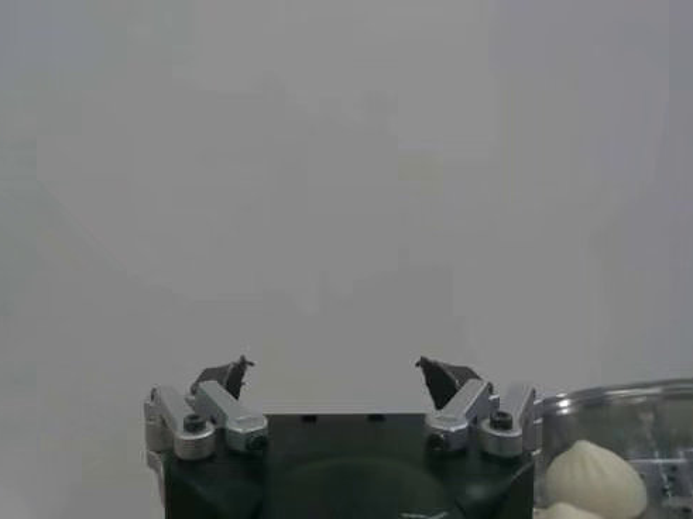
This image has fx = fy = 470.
Estimate depth: the point at column 110, row 481. No need to be exact. Spell it out. four hundred ninety-eight millimetres
What's the depth of the point at column 54, row 428 in this frame? No need to be exact. Spell it out. four hundred eighty-five millimetres
From the camera, how far is the point at column 431, row 95? No need to be exact. Spell it out. four hundred eighty-nine millimetres
Please report the distance between the lens and the point at column 147, row 154. No need to be exact. Spell it out. four hundred sixty millimetres
What distance is the point at column 57, row 436 from the camera at? No need to be exact. Spell it out. four hundred eighty-six millimetres
What depth does the camera see the point at column 59, row 270 at? No need to be exact. Spell it out. four hundred sixty-five millimetres
How far would I have to move to get from the point at column 274, row 54 to the point at column 147, row 154 in a straight line? No need to be exact. Spell it out. one hundred sixty-four millimetres
What depth does the camera see the point at column 274, row 54 at? No need to be exact. Spell it out. four hundred sixty-three millimetres
